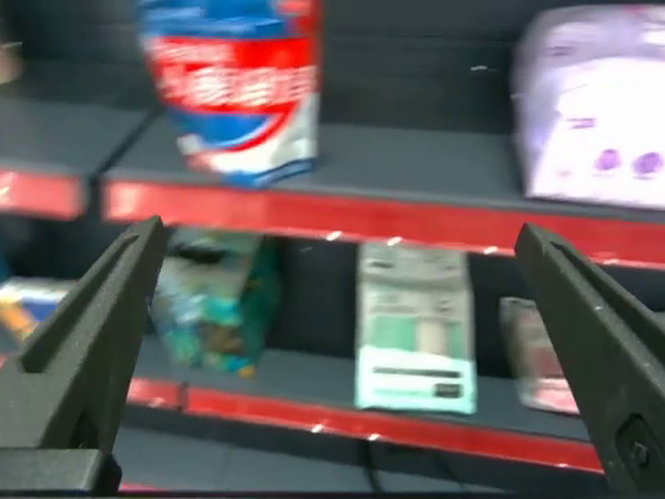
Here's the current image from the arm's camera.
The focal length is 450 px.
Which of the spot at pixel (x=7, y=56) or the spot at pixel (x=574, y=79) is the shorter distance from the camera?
spot at pixel (x=574, y=79)
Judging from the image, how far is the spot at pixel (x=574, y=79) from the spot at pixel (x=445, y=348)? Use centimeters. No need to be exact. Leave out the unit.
42
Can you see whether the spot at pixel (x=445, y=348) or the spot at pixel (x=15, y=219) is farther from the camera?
spot at pixel (x=15, y=219)
